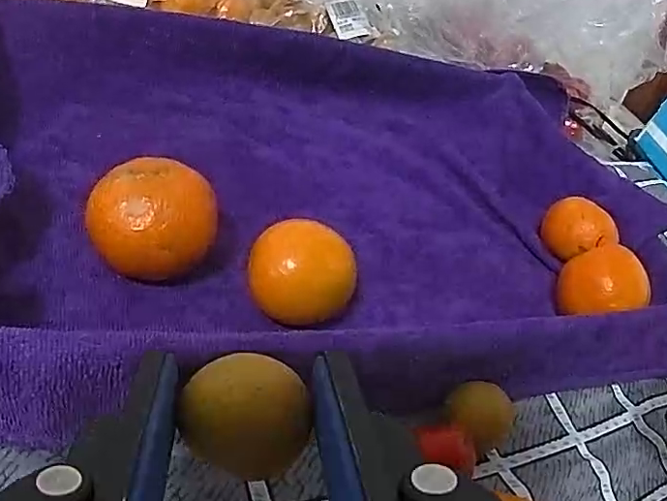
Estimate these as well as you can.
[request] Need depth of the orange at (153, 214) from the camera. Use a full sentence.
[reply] Measured from the camera, the orange at (153, 214) is 17.8 centimeters away.
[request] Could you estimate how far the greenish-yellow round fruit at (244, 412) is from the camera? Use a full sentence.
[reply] The greenish-yellow round fruit at (244, 412) is at a depth of 10.8 centimeters.
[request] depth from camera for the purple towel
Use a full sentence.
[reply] The purple towel has a depth from the camera of 31.3 centimeters.
